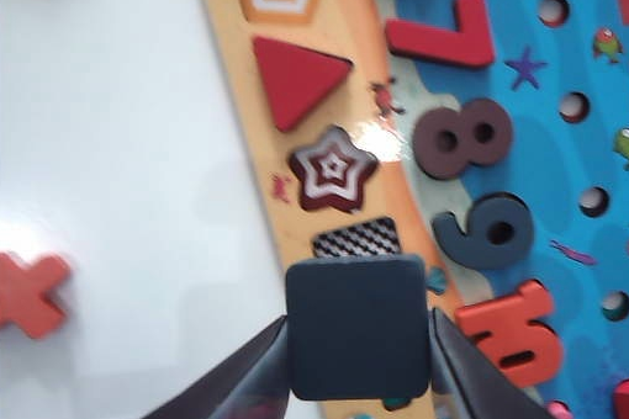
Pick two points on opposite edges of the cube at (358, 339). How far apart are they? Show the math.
Actual span ≈ 3.1 cm
Edge pixels: (357, 258), (360, 399)
Apparent span = √((360 - 357)² + (399 - 258)²) = 141 px
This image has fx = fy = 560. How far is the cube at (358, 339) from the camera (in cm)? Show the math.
Depth = focal length · actual span / apparent span = 560 · 3.1 / 141 = 12.3 cm
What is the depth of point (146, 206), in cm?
20.1
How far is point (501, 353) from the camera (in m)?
0.216
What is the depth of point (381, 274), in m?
0.121
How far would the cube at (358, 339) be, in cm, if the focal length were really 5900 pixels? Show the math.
Depth = focal length · actual span / apparent span = 5900 · 3.1 / 141 = 129.7 cm
